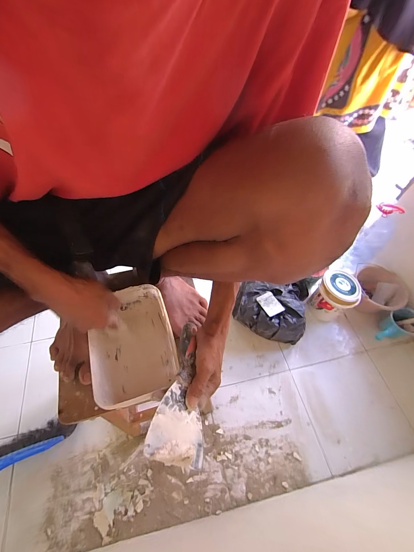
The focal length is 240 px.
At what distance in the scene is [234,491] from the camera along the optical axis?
0.893 meters

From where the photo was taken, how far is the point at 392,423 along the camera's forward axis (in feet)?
3.414

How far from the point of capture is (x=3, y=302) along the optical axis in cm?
28.7

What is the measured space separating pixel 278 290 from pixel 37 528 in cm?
132.5

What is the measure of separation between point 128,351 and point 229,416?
0.777 m

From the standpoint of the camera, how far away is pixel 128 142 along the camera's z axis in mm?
206

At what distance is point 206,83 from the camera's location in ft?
0.638

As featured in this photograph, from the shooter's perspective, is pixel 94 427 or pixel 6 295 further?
pixel 94 427

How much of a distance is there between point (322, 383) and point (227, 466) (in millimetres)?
542

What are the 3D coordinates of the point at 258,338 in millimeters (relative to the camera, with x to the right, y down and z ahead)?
(255, 323, 1233)

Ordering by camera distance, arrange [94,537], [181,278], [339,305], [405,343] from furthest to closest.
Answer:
[405,343], [339,305], [94,537], [181,278]

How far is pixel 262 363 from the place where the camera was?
1.153m

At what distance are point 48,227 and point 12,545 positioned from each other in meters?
1.211

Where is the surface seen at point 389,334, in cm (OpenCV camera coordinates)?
(83.6, 27.3, 115.3)

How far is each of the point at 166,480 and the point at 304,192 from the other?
115.3 cm

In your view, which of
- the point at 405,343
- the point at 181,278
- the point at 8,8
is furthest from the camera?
the point at 405,343

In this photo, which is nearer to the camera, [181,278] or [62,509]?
[181,278]

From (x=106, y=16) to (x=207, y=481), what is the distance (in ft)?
3.986

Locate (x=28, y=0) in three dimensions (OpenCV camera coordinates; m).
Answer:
(-0.087, -0.133, 0.115)

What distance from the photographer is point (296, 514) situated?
2.775 ft

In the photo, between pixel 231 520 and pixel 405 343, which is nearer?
pixel 231 520

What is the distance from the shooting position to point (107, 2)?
0.397ft

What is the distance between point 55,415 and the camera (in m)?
1.011
